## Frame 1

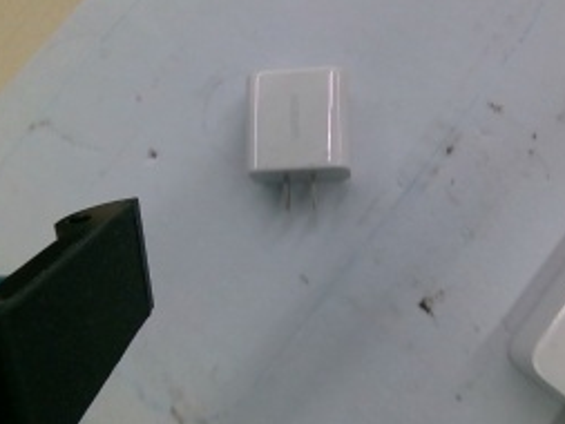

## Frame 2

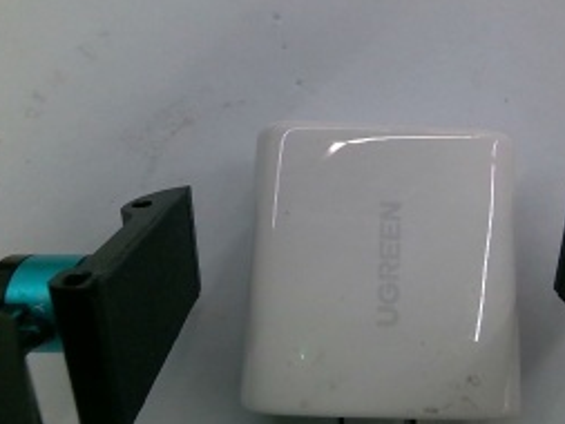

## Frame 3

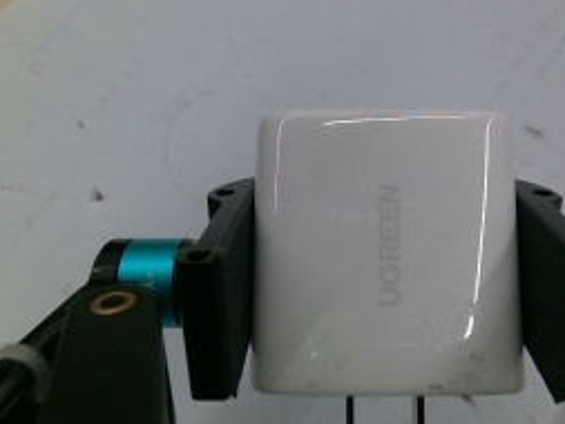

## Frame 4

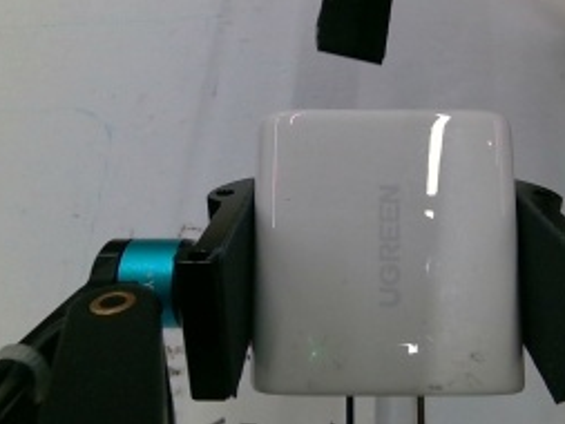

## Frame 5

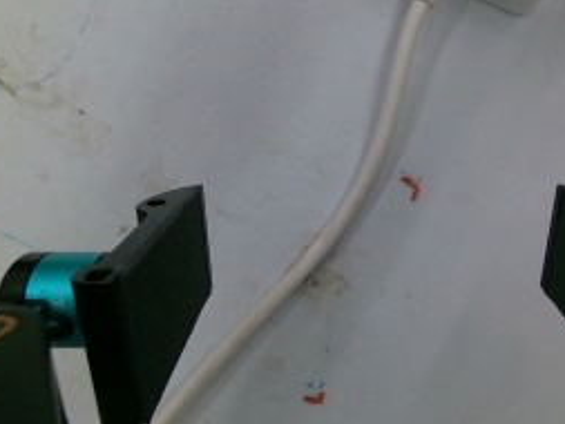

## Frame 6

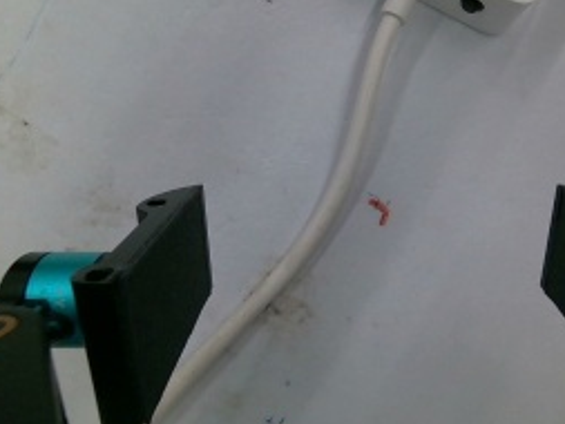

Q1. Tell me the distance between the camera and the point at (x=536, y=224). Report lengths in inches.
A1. 7.3in or so.

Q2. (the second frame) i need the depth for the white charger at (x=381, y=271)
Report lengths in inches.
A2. About 3.0in from the camera.

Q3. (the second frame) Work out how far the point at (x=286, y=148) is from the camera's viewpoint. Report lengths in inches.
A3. Maybe 3.2in.

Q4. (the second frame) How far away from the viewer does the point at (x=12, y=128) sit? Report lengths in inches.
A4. The camera is 4.6in from the point at (x=12, y=128).

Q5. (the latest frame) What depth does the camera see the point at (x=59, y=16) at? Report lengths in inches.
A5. 7.7in or so.

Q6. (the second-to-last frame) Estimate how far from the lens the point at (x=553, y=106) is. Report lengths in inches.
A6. The depth is 7.4in.

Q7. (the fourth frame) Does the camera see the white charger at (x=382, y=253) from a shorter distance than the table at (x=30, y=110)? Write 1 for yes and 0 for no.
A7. 1

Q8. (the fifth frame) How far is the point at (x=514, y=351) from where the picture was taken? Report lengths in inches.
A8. That's 7.6in.

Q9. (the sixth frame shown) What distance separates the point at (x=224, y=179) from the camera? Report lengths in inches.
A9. Estimated at 7.5in.

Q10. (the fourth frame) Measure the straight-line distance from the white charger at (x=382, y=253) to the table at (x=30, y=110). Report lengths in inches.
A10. 12.7in or so.

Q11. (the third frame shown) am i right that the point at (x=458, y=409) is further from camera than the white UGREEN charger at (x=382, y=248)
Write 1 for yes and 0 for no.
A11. 1

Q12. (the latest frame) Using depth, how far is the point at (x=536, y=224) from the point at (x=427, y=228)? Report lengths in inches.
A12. 1.8in or so.

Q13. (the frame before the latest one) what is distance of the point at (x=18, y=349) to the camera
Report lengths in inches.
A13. Roughly 2.6in from the viewpoint.

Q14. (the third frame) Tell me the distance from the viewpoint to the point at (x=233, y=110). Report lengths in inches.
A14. The depth is 7.9in.

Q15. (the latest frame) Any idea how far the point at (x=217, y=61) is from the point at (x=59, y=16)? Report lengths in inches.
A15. The distance is about 2.5in.

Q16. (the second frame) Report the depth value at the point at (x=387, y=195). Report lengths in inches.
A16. Somewhere near 3.1in.

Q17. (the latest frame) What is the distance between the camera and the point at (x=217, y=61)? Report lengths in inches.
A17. It's roughly 7.5in from the lens.

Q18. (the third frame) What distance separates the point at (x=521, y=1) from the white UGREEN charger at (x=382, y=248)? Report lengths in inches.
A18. It's about 6.5in.

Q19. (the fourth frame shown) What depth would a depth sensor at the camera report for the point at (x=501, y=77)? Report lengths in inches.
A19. Roughly 11.2in from the viewpoint.

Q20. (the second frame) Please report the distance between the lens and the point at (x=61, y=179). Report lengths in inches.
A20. I'd estimate 4.5in.

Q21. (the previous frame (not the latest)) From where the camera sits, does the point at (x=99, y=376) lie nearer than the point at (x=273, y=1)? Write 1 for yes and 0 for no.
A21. 1

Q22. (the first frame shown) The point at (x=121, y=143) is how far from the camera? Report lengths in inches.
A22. Roughly 10.3in from the viewpoint.

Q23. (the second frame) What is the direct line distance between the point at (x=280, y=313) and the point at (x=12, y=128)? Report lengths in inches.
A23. Just about 3.1in.

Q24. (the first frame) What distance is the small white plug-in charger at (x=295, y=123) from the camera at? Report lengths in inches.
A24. About 8.6in.

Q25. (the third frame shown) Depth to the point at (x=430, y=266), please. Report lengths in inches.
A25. Looks like 3.5in.

